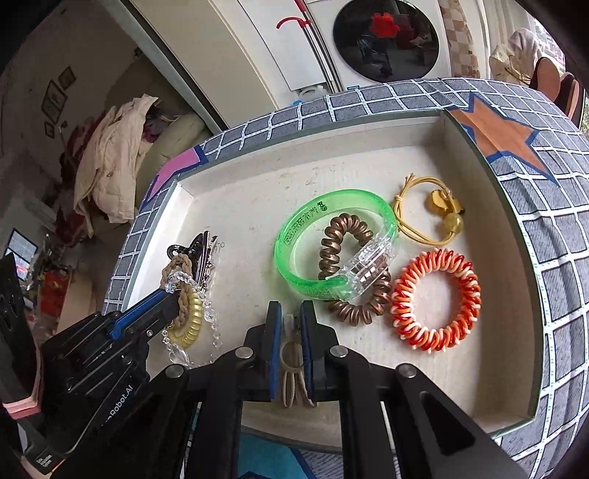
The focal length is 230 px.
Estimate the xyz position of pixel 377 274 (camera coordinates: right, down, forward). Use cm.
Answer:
(4.5, 1.2, 10.9)

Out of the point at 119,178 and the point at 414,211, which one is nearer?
the point at 414,211

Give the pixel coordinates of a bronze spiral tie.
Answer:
(327, 250)

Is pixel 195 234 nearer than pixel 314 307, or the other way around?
pixel 314 307

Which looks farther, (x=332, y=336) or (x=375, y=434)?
(x=332, y=336)

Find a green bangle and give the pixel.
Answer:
[331,201]

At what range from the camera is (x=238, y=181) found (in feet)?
0.753

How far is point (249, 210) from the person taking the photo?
20.0 centimetres

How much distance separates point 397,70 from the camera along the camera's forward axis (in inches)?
28.23

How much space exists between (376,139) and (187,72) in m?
0.945

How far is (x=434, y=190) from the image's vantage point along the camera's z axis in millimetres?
127

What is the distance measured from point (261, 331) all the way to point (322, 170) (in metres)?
0.146

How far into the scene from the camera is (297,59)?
815mm

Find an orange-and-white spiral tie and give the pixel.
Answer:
(400,306)

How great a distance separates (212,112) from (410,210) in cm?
103.7

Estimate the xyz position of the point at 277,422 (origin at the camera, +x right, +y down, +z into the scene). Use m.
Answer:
(-0.007, 0.101, 0.106)

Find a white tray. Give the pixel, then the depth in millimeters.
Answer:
(250, 207), 202 millimeters

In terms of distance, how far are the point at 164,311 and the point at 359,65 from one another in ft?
3.849

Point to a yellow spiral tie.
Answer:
[191, 316]

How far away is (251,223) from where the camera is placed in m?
0.190

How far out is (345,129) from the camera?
6.45 inches

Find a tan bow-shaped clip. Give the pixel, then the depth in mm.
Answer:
(293, 372), 114 mm

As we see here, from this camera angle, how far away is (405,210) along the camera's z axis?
0.138m
